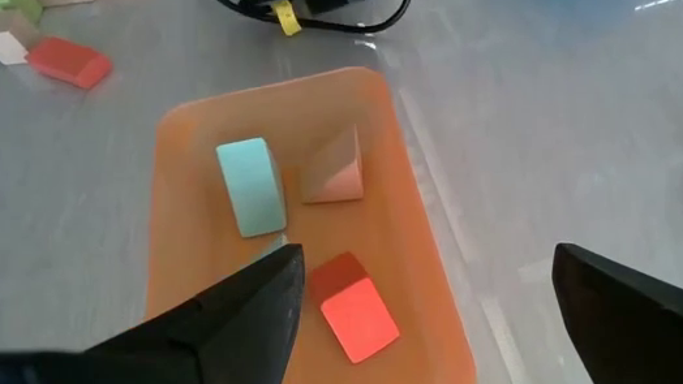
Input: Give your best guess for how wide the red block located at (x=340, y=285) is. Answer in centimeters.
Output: ~3 centimeters.
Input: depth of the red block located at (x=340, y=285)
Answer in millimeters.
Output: ~217 millimeters.
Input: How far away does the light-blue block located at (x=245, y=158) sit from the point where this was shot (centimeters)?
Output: ~25 centimeters.
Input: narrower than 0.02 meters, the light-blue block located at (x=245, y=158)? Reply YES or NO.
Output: NO.
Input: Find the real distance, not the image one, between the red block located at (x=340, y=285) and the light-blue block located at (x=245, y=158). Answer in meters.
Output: ~0.10 meters.
